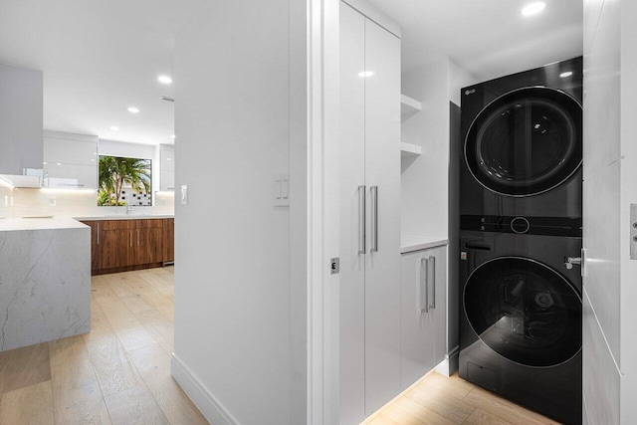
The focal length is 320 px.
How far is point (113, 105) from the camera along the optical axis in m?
3.66

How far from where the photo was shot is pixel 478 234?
201cm

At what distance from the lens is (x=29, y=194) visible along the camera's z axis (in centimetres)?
483

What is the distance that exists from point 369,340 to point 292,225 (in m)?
0.85

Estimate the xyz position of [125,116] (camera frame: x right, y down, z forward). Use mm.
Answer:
(-2529, -1255, 4184)

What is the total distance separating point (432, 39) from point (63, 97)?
3732 millimetres

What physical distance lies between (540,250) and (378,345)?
1.03 m

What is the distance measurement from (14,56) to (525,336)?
13.3ft

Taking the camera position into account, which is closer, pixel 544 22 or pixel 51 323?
pixel 544 22

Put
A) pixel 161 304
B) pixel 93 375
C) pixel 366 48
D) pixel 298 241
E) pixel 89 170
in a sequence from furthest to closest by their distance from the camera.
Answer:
pixel 89 170 > pixel 161 304 > pixel 93 375 > pixel 366 48 > pixel 298 241

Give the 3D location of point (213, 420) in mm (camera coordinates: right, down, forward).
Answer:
(-526, 1043, 1597)

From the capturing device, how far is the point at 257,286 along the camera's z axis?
51.7 inches

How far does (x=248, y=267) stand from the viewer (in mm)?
1363

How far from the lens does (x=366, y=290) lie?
1604 mm

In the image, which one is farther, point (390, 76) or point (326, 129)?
point (390, 76)

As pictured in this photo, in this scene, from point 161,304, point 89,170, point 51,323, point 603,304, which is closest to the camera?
point 603,304

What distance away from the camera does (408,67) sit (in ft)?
7.79

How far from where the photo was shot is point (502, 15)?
5.73ft

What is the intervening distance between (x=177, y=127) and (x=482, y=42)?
2.01 meters

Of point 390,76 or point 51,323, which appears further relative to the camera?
point 51,323

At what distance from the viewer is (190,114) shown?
1.85 metres

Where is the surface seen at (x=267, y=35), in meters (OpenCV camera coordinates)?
(-0.20, -0.69, 1.25)

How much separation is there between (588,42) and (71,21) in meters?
2.55
